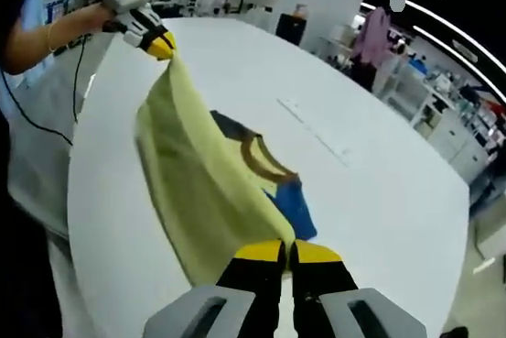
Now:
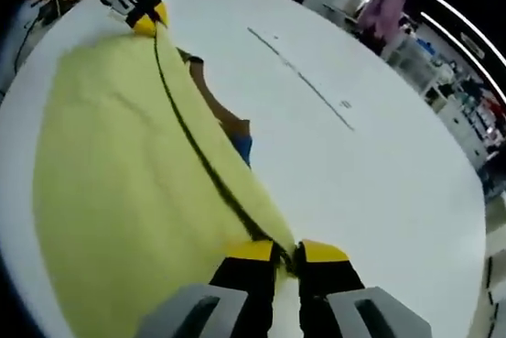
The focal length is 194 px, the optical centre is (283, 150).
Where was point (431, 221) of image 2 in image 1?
[402, 216]
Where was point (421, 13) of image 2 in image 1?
[413, 27]
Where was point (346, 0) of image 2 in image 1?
[341, 31]
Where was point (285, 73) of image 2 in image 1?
[308, 138]
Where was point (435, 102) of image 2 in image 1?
[432, 118]
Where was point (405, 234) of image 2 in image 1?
[382, 222]
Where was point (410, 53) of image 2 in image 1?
[403, 76]
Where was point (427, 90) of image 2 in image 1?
[422, 109]
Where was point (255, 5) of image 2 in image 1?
[272, 66]
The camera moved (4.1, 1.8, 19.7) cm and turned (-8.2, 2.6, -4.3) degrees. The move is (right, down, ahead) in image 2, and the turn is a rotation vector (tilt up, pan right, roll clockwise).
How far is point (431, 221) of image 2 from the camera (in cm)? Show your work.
Same point in image 1: (402, 216)
Lens distortion: too large to triangulate
Depth by eye ≈ 19.5 cm
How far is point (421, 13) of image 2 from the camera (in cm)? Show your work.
Same point in image 1: (413, 27)
Lens distortion: too large to triangulate
Depth by eye ≈ 355.6 cm
